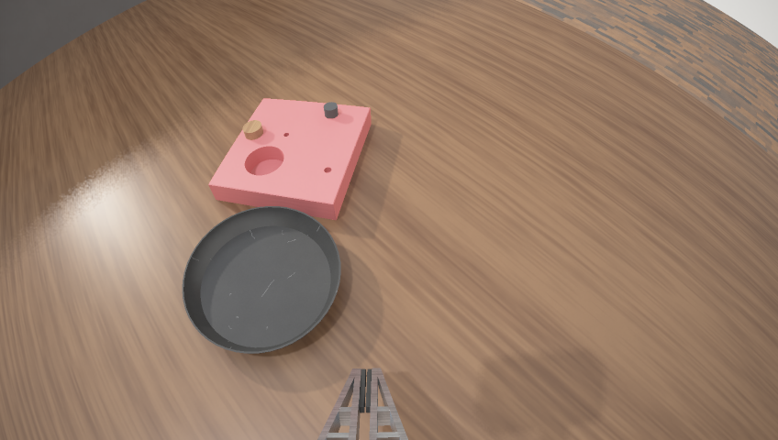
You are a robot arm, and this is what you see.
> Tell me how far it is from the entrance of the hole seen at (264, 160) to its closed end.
approx. 1.4 centimetres
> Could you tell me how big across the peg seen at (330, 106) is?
approx. 1.1 centimetres
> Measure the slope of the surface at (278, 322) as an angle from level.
approx. 0°
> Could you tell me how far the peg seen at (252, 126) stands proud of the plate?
approx. 0.7 centimetres
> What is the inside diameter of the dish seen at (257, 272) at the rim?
approx. 9.7 centimetres
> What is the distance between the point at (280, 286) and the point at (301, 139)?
approx. 11.4 centimetres
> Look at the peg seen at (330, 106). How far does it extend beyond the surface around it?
approx. 0.8 centimetres
